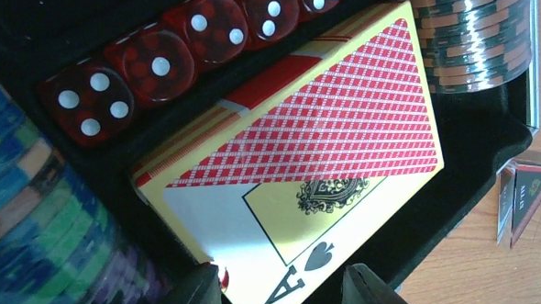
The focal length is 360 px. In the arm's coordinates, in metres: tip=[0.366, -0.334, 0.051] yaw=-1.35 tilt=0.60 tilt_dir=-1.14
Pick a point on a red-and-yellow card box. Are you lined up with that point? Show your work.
Red-and-yellow card box: pixel (285, 176)
Where the gripper would land if lowered vertically: (268, 273)
Error right in the image ≈ 0.005 m
Error up in the image ≈ 0.029 m
Image right, in the arm's axes = (cos(yaw), sin(yaw)) = (cos(-1.35), sin(-1.35)) = (0.219, -0.976)
Image up, in the arm's axes = (-sin(yaw), cos(yaw)) = (0.976, 0.219)
Move = error right * image right + error up * image up = 0.005 * (0.219, -0.976) + 0.029 * (0.976, 0.219) = (0.029, 0.001) m
New position = tip + move = (0.366, -0.334) + (0.029, 0.001) = (0.395, -0.333) m
Distance to move = sqrt(0.029^2 + 0.001^2) = 0.029 m
Lined up (within 0.02 m)? 0.029 >= 0.02, so no
